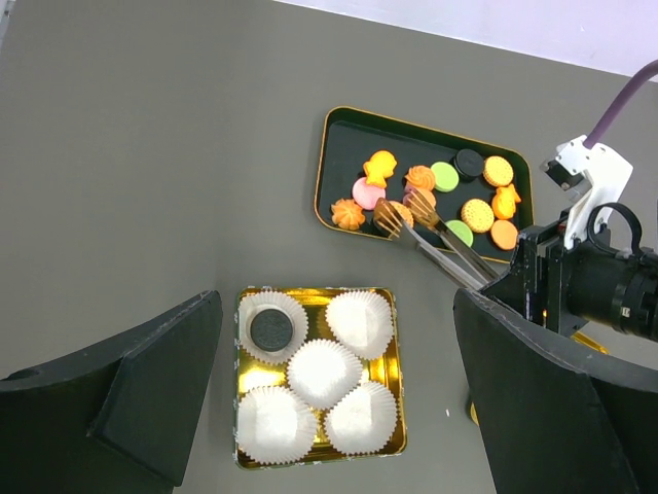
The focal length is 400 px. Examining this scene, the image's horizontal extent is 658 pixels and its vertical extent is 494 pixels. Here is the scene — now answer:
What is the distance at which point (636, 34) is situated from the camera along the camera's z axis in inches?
26.24

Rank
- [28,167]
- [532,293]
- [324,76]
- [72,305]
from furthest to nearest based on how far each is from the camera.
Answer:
[324,76]
[28,167]
[72,305]
[532,293]

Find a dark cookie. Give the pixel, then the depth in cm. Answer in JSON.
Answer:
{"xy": [270, 327], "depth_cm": 43.2}

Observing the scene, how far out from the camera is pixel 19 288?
1.323 ft

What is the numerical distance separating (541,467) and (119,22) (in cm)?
65.0

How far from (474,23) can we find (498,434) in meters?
0.704

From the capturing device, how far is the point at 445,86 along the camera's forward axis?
630 mm

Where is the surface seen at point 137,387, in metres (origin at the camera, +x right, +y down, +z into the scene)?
(-0.044, 0.031, 0.088)

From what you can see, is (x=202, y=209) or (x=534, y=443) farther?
(x=202, y=209)

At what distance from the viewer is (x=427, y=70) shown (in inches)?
24.85

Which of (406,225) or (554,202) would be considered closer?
(406,225)

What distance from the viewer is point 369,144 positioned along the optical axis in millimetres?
561

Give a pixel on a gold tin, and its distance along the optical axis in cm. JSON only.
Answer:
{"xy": [398, 411], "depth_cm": 42.2}

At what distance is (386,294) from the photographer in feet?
1.486

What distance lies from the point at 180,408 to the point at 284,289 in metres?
0.328

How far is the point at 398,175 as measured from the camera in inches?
21.86

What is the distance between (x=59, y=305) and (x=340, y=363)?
11.67 inches

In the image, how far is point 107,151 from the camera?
0.469 m

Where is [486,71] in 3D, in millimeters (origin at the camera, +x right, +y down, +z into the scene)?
(254, -293, 664)

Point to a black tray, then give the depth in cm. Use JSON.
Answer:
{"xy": [338, 135], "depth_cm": 55.4}
